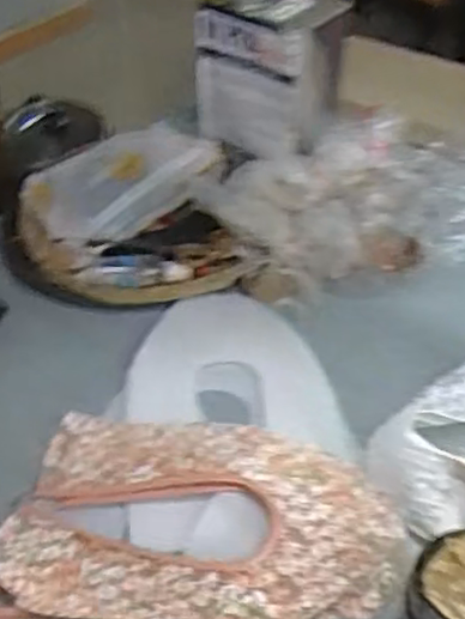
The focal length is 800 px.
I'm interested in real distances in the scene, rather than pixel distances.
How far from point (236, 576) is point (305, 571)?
0.176ft

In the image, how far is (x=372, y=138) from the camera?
3.127 feet

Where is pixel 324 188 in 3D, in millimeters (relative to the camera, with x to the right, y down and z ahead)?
(97, -129, 851)

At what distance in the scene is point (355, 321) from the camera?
900 mm

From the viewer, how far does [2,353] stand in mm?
845

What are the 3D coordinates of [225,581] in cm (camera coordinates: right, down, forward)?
(-0.5, 21.3, 63.0)

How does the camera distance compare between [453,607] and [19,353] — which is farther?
[19,353]

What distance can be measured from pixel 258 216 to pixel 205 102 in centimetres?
26.0

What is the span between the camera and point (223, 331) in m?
0.83

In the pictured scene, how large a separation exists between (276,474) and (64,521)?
185 mm

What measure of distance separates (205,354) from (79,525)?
0.714 feet

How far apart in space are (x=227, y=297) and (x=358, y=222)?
16.3 cm

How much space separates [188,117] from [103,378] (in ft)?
1.55

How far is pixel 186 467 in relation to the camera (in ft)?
2.29

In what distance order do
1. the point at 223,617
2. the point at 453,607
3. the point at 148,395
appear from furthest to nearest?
1. the point at 148,395
2. the point at 223,617
3. the point at 453,607

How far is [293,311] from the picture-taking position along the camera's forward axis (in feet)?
2.80

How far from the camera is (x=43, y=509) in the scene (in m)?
0.69

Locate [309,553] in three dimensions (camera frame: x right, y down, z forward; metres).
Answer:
(0.061, 0.194, 0.639)

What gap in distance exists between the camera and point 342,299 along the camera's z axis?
2.973 feet

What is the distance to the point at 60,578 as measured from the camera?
2.085ft

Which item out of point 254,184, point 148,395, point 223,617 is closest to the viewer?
point 223,617

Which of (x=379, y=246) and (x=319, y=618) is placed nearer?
(x=319, y=618)

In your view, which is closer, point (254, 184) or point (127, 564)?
point (127, 564)
